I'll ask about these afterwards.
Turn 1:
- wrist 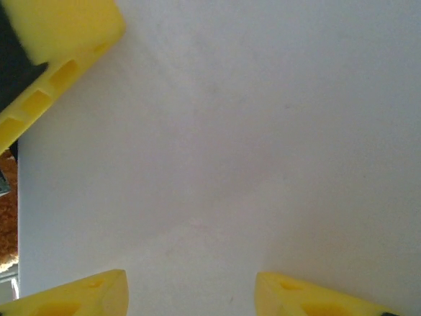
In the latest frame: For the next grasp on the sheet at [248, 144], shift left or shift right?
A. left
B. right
B
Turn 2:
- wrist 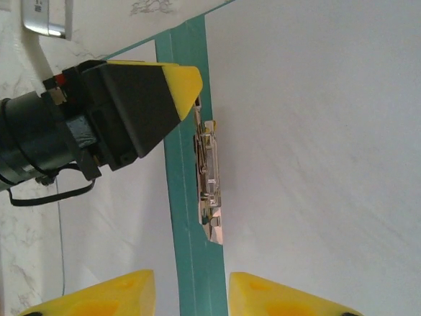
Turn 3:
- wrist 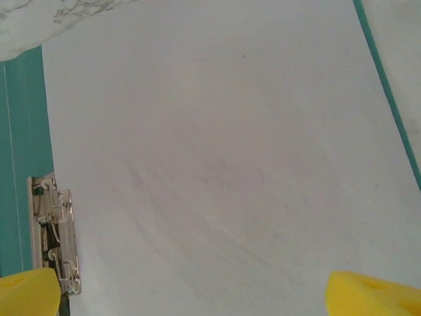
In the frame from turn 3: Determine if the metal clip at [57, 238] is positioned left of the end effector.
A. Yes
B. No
A
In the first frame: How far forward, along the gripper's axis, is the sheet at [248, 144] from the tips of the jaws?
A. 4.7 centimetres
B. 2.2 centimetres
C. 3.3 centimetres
B
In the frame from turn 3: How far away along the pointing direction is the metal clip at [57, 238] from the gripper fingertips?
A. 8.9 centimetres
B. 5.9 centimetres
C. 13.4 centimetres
A
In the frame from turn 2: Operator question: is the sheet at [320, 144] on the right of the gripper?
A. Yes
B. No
A
